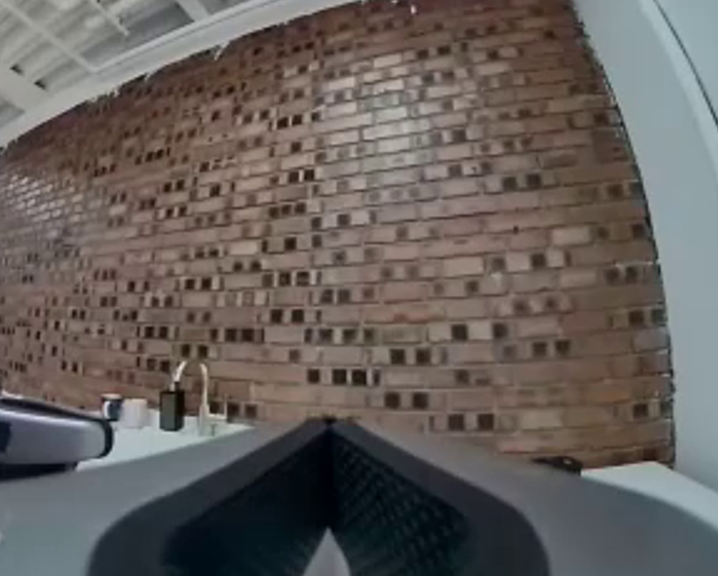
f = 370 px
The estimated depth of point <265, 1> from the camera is 1.28 m.
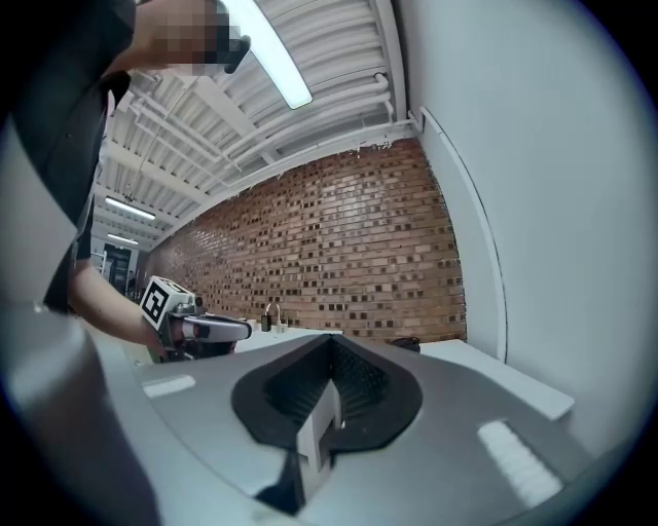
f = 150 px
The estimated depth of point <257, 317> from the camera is 1.31 m.
